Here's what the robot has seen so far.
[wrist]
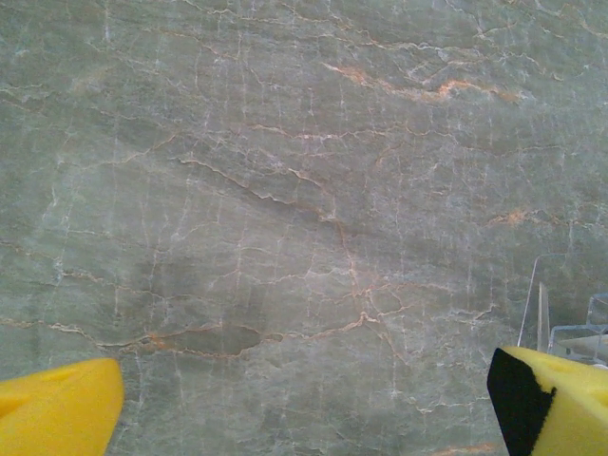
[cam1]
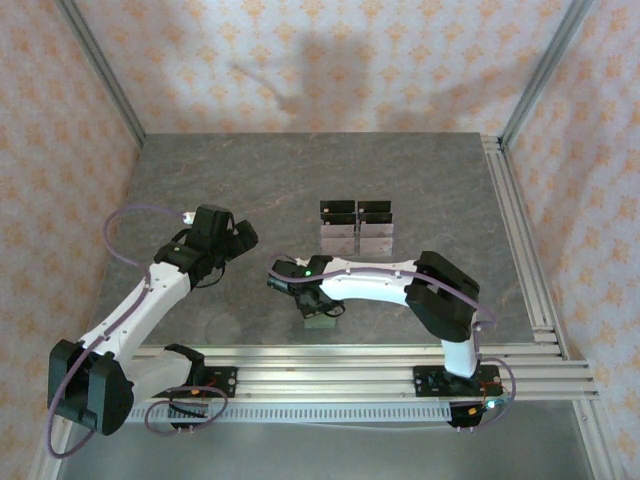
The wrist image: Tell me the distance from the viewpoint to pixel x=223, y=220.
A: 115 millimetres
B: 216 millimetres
B

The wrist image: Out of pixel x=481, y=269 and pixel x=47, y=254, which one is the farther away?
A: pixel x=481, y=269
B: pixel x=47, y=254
A

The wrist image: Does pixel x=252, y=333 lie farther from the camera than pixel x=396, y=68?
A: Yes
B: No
B

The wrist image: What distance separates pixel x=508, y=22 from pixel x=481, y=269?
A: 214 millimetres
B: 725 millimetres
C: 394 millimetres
A

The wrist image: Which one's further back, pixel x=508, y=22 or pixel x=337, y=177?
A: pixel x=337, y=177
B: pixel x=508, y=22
B

